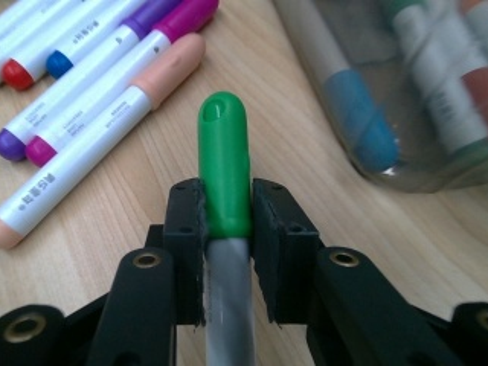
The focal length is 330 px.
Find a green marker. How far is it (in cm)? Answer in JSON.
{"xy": [223, 156], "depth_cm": 10.4}
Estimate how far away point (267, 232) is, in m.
0.084
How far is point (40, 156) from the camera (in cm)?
14.3
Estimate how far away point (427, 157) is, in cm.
12.3
